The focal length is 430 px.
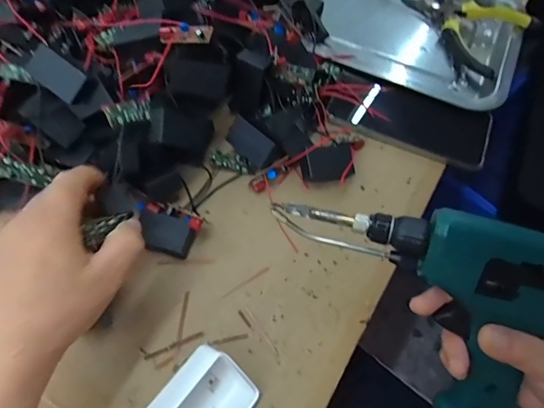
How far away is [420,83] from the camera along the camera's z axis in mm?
481

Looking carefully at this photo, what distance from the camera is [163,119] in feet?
1.157

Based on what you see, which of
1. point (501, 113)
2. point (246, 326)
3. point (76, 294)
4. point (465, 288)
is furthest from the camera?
point (501, 113)

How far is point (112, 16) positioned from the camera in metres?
0.427

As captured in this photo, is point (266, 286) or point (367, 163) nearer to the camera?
point (266, 286)

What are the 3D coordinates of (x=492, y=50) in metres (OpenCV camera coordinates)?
(0.266, -0.186, 0.519)

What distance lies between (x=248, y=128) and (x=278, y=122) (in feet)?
0.098

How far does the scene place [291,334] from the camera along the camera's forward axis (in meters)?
0.352

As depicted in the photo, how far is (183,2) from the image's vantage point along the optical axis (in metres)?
0.443

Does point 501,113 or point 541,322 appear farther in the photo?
point 501,113

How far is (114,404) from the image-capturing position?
32.1 centimetres

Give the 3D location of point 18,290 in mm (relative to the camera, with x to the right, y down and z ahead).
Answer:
(-130, 44, 224)

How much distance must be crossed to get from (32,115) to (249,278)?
0.231m

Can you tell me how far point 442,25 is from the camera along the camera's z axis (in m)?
0.520

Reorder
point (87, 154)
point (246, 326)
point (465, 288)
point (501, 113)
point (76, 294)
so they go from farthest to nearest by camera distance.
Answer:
point (501, 113)
point (87, 154)
point (246, 326)
point (465, 288)
point (76, 294)

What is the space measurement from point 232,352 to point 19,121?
269 millimetres

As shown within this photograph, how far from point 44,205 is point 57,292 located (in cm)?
5.3

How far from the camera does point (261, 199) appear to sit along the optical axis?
0.407 metres

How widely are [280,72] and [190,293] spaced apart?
0.722 feet

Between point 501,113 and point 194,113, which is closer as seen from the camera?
point 194,113

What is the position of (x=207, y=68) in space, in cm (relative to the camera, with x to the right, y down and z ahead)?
(-5.4, -11.6, 36.5)

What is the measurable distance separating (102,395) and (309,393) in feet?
0.504

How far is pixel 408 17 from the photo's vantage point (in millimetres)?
535
